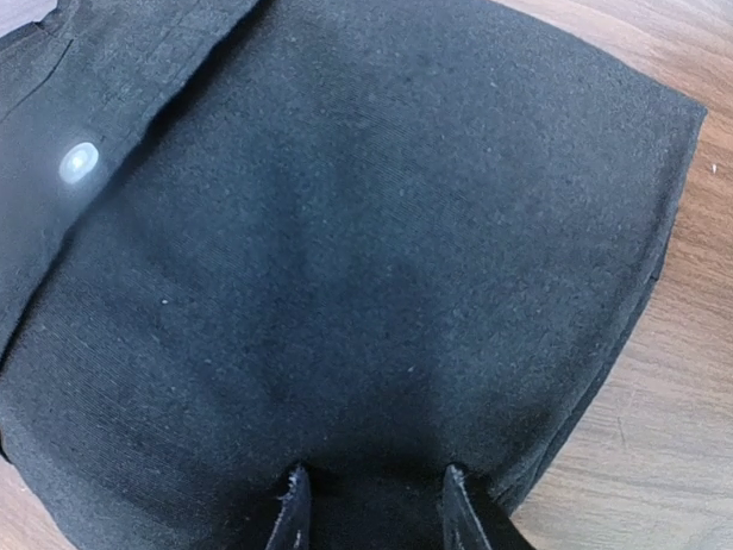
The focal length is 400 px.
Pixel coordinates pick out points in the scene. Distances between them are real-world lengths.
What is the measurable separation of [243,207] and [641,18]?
0.17 metres

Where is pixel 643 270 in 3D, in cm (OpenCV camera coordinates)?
(8.2, -0.1, 10.0)

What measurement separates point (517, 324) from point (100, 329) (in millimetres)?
130

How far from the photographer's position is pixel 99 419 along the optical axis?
10.8 cm

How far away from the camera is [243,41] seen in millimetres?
130

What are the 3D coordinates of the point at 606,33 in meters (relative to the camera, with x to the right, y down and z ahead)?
(0.091, -0.091, 0.115)

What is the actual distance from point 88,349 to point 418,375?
10.9cm

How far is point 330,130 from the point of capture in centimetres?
11.9

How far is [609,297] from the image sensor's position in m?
0.10

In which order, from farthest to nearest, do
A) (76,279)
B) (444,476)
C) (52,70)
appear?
(52,70) → (76,279) → (444,476)

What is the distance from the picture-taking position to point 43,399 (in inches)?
4.36

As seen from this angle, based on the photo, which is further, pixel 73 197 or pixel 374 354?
pixel 73 197

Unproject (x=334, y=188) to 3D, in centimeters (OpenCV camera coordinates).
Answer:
(-0.9, -2.5, 11.5)

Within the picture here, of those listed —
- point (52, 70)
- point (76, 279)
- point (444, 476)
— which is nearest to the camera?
point (444, 476)

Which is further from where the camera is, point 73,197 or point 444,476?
point 73,197

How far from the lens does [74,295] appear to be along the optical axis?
0.12 m

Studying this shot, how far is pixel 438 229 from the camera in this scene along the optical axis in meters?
0.11

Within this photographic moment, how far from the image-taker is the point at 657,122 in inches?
4.24

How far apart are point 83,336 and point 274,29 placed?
0.13 meters

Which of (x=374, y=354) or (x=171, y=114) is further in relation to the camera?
(x=171, y=114)

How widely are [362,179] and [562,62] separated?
0.08 m

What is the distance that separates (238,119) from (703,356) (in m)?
0.17

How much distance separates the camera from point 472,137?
11.4 centimetres
